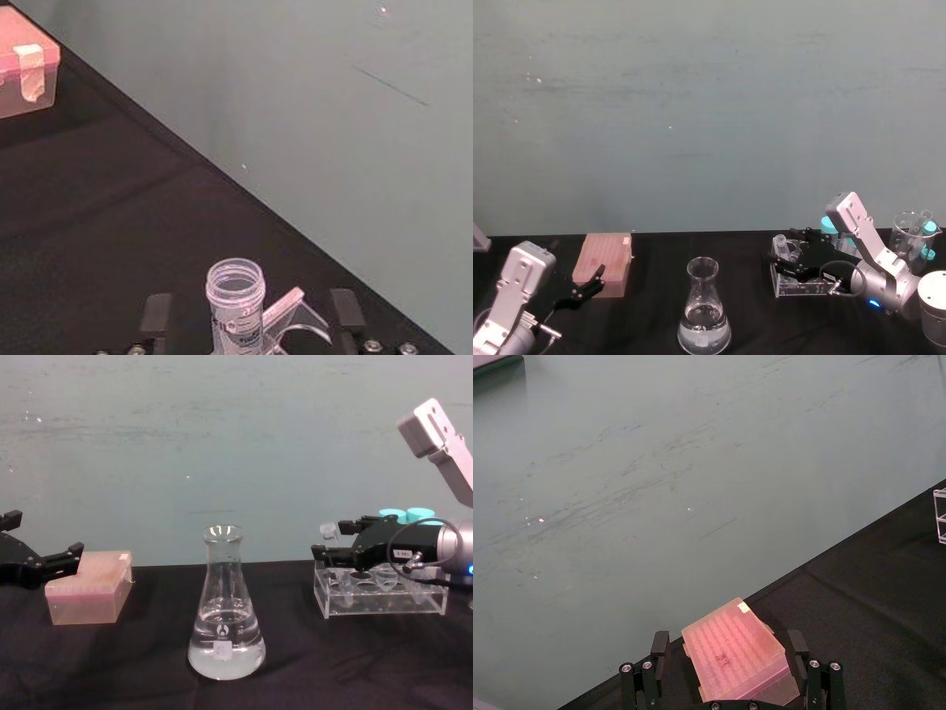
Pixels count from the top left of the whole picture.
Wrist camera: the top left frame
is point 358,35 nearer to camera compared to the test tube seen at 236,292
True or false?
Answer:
false
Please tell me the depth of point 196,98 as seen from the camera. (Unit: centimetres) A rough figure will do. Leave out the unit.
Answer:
91
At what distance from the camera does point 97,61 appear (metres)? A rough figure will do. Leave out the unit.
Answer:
1.08
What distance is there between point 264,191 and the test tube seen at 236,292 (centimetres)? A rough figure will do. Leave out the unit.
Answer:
73
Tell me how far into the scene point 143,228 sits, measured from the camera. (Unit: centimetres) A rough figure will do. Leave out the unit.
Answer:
34
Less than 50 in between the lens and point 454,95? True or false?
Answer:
true
